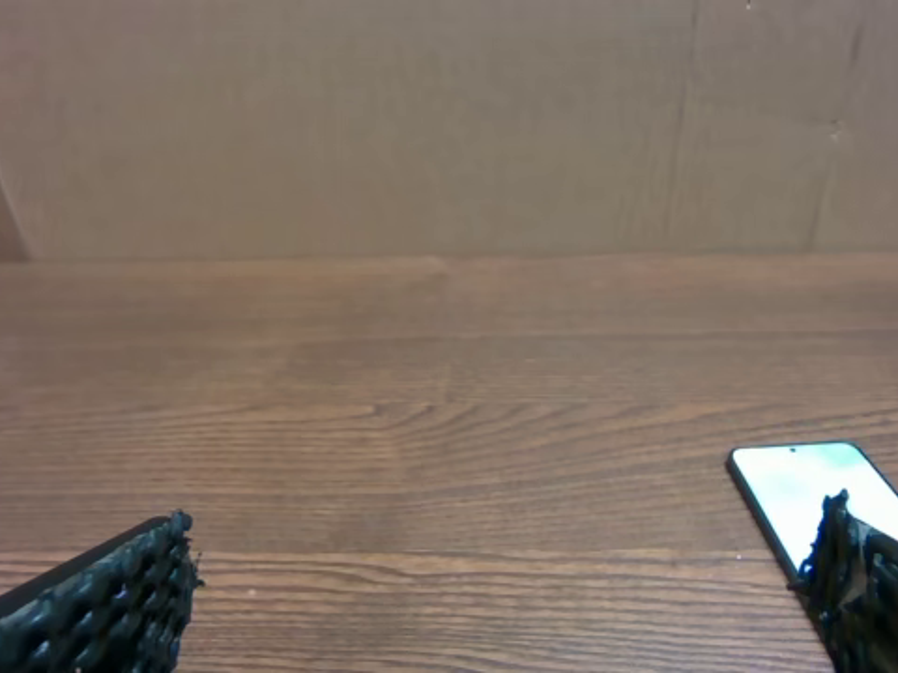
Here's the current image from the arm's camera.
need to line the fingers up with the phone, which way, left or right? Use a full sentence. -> To line up with the phone, the gripper must shift right.
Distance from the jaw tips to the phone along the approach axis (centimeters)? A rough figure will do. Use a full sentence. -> The gripper's remaining advance to be level with the phone is 19 centimetres.
